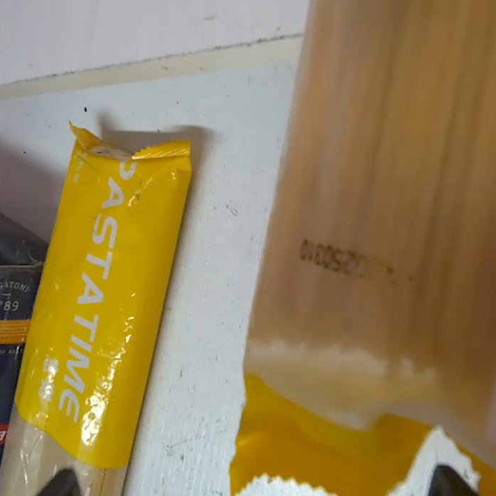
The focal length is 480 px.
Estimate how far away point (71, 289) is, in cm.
23.9
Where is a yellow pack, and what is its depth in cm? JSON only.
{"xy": [108, 264], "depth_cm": 22.8}
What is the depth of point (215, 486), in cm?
21.6
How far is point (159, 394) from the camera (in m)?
0.240
